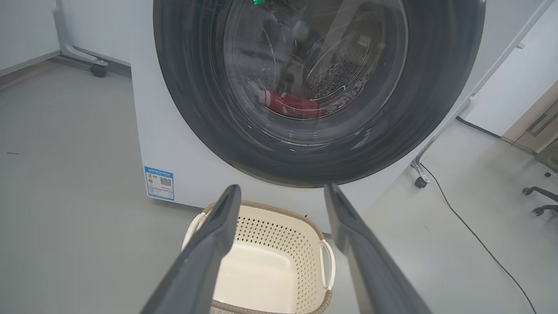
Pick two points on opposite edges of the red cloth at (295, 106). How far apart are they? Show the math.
True size ≈ 12.1 cm
Edge pixels: (270, 100), (324, 114)
Apparent size = √((324 − 270)² + (114 − 100)²) = 56 px
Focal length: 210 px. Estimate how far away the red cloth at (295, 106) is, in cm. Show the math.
Distance = focal length × true size / apparent size = 210 × 12.1 / 56 = 45.4 cm
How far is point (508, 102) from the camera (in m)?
2.387
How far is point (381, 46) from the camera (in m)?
0.352
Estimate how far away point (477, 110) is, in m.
2.503
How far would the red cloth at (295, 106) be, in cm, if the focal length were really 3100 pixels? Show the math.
Distance = focal length × true size / apparent size = 3100 × 12.1 / 56 = 669.8 cm
